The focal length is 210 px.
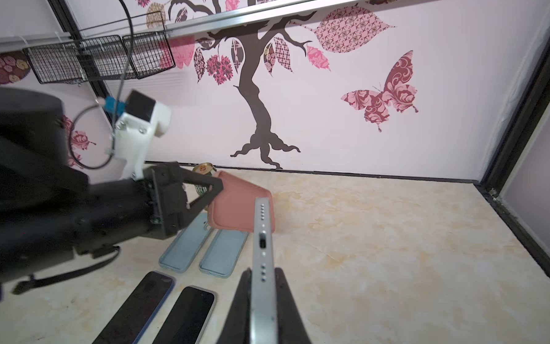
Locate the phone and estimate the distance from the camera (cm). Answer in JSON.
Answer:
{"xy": [185, 316], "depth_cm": 35.2}

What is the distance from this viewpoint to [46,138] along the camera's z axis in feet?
0.384

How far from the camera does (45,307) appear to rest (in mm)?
390

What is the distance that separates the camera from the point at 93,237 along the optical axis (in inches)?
6.26

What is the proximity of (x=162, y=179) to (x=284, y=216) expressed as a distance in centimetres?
37.3

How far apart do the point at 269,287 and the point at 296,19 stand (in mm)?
577

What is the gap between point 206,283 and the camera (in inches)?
15.92

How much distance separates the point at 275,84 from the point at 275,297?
0.593 metres

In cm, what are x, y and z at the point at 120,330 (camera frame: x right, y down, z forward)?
(-26.0, 24.7, 34.2)

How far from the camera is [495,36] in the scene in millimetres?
441

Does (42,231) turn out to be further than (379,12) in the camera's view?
No

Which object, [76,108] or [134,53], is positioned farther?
[76,108]

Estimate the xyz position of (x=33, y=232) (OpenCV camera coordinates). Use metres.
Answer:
(-0.164, 0.038, 0.131)

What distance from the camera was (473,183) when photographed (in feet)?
1.880

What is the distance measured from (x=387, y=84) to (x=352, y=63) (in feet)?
0.342

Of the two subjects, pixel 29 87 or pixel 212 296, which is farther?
pixel 29 87

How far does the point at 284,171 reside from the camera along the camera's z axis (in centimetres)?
71.3

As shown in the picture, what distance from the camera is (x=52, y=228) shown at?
0.139 metres
